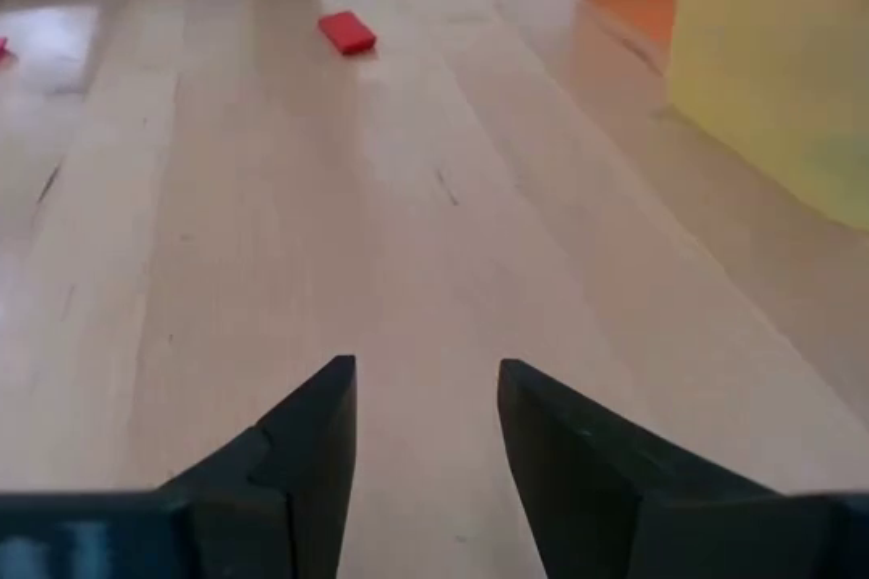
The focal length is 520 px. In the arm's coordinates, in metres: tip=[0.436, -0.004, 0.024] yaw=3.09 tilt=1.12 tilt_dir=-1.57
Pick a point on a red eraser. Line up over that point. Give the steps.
Red eraser: at (346, 32)
Where the gripper would land: (443, 448)
Gap right in the picture ~ -0.038 m
Gap up in the picture ~ 0.244 m
Picture right, in the arm's axes = (cos(yaw), sin(yaw)) = (cos(3.09), sin(3.09)) = (-0.999, 0.052)
Picture up, in the arm's axes = (-sin(yaw), cos(yaw)) = (-0.052, -0.999)
Move = gap right * picture right + gap up * picture up = -0.038 * (-0.999, 0.052) + 0.244 * (-0.052, -0.999) = (0.025, -0.246) m
New position = tip + move = (0.436, -0.004) + (0.025, -0.246) = (0.461, -0.250) m
Length of the move = sqrt(0.025**2 + (-0.246)**2) = 0.247 m
Lined up before moving (within 0.02 m)? 0.247 >= 0.02, so no
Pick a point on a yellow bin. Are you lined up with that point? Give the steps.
Yellow bin: at (792, 97)
Where the gripper would land: (443, 448)
Gap right in the picture ~ 0.123 m
Gap up in the picture ~ 0.101 m
Picture right, in the arm's axes = (cos(yaw), sin(yaw)) = (cos(3.09), sin(3.09)) = (-0.999, 0.052)
Picture up, in the arm's axes = (-sin(yaw), cos(yaw)) = (-0.052, -0.999)
Move = gap right * picture right + gap up * picture up = 0.123 * (-0.999, 0.052) + 0.101 * (-0.052, -0.999) = (-0.128, -0.095) m
New position = tip + move = (0.436, -0.004) + (-0.128, -0.095) = (0.308, -0.099) m
Length of the move = sqrt((-0.128)**2 + (-0.095)**2) = 0.159 m
Lined up (within 0.02 m)? 0.159 >= 0.02, so no
